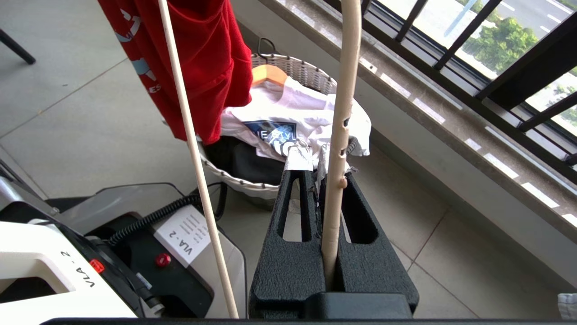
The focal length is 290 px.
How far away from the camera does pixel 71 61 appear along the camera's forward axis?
103.9cm

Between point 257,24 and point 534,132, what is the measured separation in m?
0.89

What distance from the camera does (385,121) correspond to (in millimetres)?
916

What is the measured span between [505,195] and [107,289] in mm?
923

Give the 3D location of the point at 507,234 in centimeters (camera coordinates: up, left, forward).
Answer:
(-21.9, -67.1, 89.5)

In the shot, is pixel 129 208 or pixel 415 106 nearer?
pixel 129 208

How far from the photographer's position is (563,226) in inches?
28.55

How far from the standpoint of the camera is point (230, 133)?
0.65 m

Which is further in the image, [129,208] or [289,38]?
[289,38]

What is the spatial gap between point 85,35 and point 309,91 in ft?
3.14

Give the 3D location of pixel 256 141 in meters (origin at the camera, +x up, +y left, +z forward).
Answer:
(0.048, 0.073, 0.635)

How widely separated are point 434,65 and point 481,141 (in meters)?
0.24

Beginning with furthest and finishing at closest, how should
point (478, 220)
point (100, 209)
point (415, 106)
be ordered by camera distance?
point (478, 220)
point (415, 106)
point (100, 209)

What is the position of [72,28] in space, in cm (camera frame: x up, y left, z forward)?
(50.6, 81.9, 109.0)

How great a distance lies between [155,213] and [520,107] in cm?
92.7

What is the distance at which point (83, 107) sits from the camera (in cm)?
98.0

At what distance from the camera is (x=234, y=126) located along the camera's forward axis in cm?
64.0

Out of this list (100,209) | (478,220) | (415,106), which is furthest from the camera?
(478,220)

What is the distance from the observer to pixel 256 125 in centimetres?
62.9

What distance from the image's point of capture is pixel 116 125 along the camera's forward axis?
96.8 centimetres

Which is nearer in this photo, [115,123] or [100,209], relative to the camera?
[100,209]

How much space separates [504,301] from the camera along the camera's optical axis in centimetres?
89.3

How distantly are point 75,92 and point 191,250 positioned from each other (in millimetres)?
781
